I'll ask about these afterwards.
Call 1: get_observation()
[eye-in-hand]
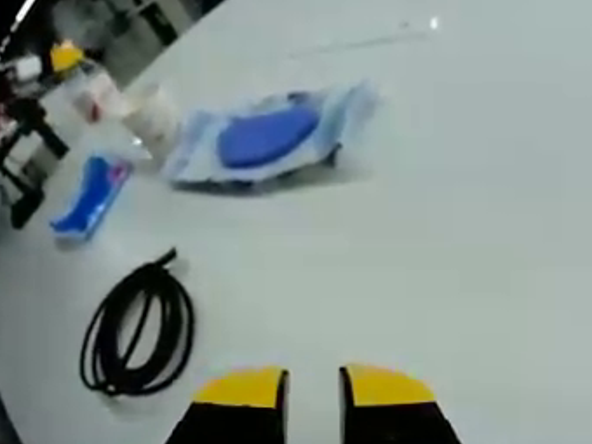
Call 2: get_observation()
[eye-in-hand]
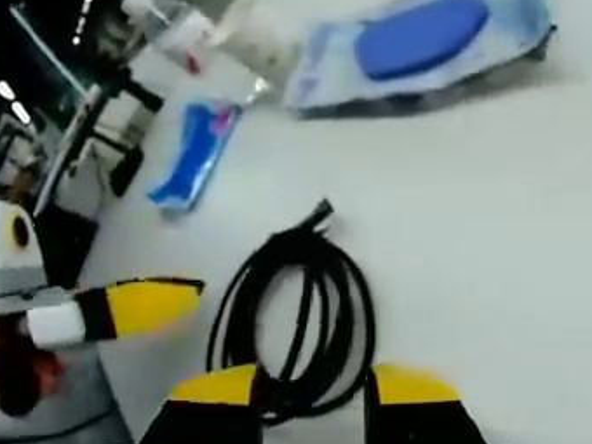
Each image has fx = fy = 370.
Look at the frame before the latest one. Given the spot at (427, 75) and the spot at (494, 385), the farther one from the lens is the spot at (427, 75).
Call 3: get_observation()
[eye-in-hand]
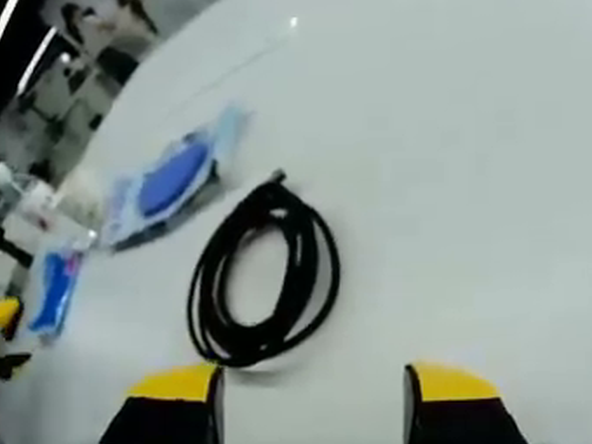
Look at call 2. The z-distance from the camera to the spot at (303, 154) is 27.0 cm.
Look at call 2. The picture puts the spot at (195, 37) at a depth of 31.9 cm.
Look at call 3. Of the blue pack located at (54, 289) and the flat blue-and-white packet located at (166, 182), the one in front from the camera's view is the flat blue-and-white packet.
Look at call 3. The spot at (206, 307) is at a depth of 22.4 cm.
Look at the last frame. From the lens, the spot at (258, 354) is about 18.6 cm away.
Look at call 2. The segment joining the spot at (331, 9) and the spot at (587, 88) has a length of 30.2 cm.
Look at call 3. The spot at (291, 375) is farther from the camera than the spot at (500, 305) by 4.6 cm.
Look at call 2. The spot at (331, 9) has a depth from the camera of 35.5 cm.
